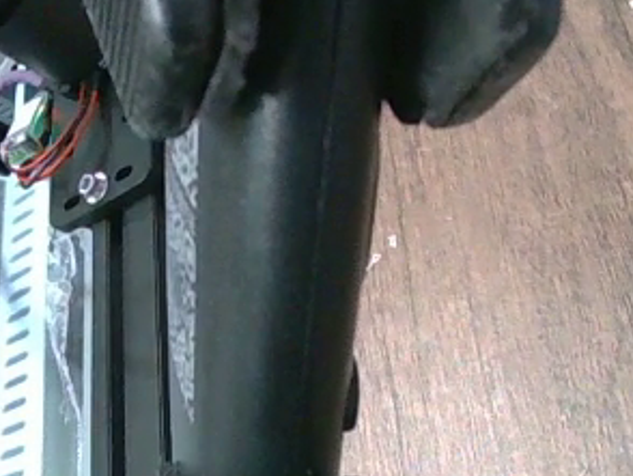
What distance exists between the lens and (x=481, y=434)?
0.813 ft

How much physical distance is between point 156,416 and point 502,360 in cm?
14.3

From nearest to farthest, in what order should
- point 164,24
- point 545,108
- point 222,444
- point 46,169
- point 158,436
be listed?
point 164,24, point 222,444, point 545,108, point 158,436, point 46,169

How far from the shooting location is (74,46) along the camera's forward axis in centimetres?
38.4

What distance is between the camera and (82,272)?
0.380m

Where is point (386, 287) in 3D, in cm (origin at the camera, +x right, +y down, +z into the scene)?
(2.3, 1.6, 28.4)

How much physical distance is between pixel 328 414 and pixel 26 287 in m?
0.364

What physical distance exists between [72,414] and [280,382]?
313mm

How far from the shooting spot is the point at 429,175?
288mm

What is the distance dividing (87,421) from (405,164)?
171mm

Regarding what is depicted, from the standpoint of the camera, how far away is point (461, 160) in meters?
0.282

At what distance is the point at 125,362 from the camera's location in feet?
1.138

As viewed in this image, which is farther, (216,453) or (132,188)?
(132,188)

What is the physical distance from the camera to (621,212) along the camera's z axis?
0.244 metres

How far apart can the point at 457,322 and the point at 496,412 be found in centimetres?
3.1

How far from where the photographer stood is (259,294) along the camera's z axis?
62 millimetres

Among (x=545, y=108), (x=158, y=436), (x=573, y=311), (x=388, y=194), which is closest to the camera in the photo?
(x=573, y=311)

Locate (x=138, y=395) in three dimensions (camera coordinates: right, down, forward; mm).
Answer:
(-72, 63, 336)

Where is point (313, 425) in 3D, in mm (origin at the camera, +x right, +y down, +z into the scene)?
(0, 15, 68)

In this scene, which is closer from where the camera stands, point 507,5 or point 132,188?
point 507,5

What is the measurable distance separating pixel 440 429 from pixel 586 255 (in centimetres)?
6.7

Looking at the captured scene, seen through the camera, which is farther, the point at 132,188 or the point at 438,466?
the point at 132,188

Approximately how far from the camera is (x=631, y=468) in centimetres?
22.1
